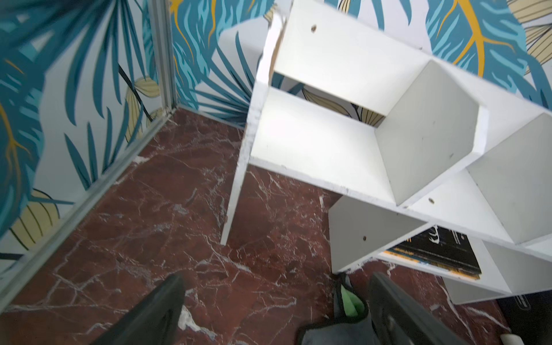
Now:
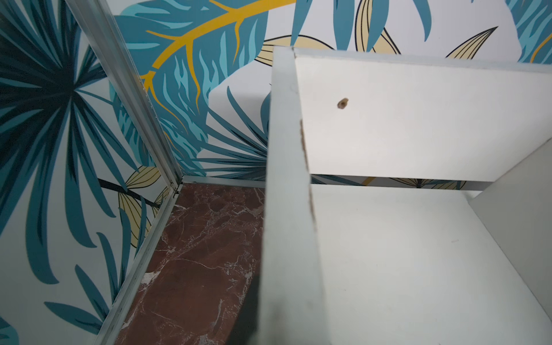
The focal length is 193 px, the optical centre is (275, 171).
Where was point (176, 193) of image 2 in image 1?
[169, 114]
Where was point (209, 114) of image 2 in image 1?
[216, 51]
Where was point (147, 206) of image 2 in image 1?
[143, 113]
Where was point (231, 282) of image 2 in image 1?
[205, 180]
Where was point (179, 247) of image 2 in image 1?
[168, 148]
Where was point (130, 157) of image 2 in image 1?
[143, 63]
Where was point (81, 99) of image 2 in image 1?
out of view
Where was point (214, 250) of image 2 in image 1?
[196, 158]
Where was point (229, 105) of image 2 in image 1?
[234, 48]
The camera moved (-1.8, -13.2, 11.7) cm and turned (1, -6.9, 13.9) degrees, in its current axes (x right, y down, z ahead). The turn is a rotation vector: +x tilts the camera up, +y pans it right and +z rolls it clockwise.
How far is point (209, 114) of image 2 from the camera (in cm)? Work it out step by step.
In image 1: (216, 51)
Lens distortion: small, but non-square pixels can throw off triangulation
Depth ≈ 39.9 cm
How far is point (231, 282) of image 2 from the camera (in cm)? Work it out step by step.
In image 1: (205, 180)
Lens distortion: small, but non-square pixels can throw off triangulation
Depth ≈ 35.7 cm
